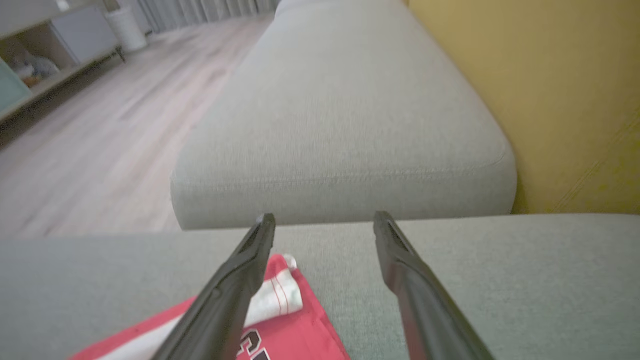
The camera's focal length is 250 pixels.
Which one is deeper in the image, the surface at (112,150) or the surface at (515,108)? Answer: The surface at (112,150)
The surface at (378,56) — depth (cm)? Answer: 53.1 centimetres
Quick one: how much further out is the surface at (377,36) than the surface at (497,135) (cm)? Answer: 26.1 centimetres
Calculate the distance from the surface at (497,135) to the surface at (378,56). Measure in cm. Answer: 30.9 centimetres
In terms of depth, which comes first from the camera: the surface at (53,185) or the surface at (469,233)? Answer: The surface at (469,233)
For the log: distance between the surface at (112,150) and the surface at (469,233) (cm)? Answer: 148.5 centimetres
